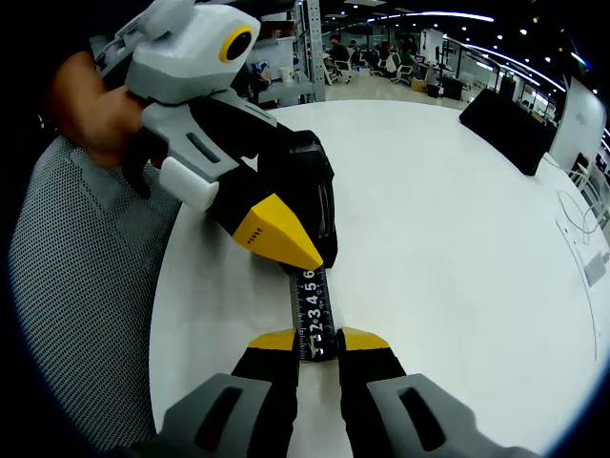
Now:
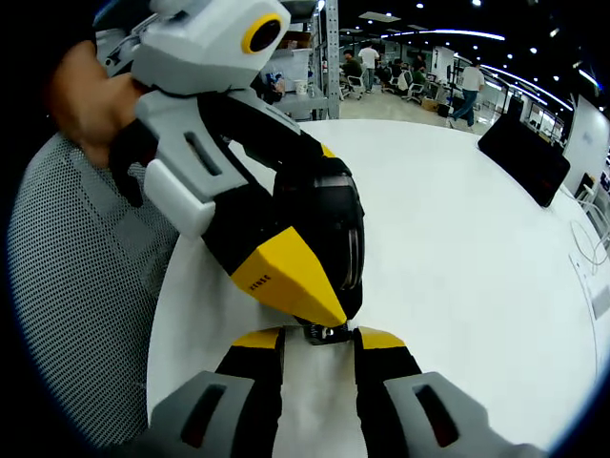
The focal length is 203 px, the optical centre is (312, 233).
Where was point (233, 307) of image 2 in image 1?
[231, 276]
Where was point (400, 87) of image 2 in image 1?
[389, 69]
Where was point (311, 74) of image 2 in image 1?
[297, 61]
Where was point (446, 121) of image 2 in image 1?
[437, 102]
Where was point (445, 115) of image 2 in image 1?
[435, 96]
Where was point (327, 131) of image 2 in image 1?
[313, 113]
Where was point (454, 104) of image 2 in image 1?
[444, 84]
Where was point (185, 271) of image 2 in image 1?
[185, 250]
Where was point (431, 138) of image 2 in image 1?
[415, 116]
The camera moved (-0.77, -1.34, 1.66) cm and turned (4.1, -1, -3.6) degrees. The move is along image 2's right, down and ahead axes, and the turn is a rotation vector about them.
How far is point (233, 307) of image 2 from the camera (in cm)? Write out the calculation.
In image 1: (231, 276)
Lens distortion: too large to triangulate
Estimated depth ≈ 13.8 cm
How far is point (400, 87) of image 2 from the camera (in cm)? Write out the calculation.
In image 1: (389, 69)
Lens distortion: too large to triangulate
Estimated depth ≈ 325.3 cm
